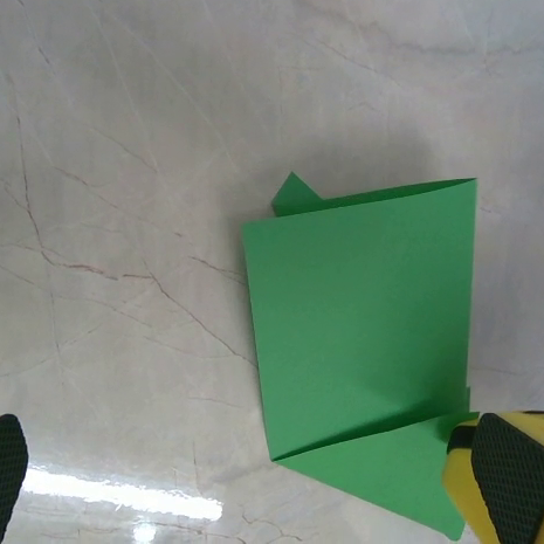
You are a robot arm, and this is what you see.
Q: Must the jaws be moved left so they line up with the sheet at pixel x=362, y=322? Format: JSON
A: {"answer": false}
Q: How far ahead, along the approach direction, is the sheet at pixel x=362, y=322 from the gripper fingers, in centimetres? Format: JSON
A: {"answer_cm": 9.0}
